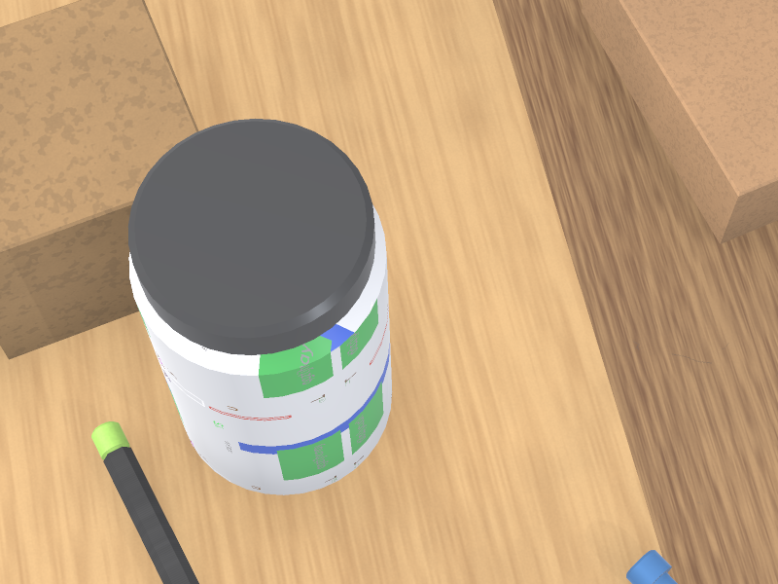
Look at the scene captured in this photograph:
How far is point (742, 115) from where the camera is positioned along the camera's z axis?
52.0 cm

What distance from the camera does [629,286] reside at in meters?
0.534

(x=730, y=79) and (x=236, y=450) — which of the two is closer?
(x=236, y=450)

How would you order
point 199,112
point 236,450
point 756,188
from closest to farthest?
1. point 236,450
2. point 756,188
3. point 199,112

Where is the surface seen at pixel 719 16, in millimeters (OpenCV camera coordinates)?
(112, -93, 537)

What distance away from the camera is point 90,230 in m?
0.473

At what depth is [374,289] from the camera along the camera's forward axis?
415 millimetres

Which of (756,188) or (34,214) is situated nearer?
(34,214)

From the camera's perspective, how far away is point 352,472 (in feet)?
1.661

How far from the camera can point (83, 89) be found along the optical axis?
19.12 inches

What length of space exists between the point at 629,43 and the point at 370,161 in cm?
9.9

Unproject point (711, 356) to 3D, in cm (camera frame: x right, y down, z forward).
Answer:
(10.6, 2.1, 52.3)

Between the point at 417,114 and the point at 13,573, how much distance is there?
209 millimetres

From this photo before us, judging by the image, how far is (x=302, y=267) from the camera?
39.7 centimetres

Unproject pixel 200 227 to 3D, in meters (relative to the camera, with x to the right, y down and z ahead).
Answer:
(-0.048, -0.016, 0.402)

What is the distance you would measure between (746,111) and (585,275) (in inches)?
2.98

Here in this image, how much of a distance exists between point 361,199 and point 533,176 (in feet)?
0.516

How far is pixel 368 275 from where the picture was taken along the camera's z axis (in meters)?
0.407

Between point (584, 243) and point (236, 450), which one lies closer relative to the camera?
point (236, 450)

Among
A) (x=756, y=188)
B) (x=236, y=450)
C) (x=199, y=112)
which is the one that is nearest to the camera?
(x=236, y=450)

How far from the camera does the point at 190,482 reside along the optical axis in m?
0.506

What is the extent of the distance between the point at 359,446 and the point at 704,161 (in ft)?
0.492

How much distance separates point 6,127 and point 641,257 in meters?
0.213
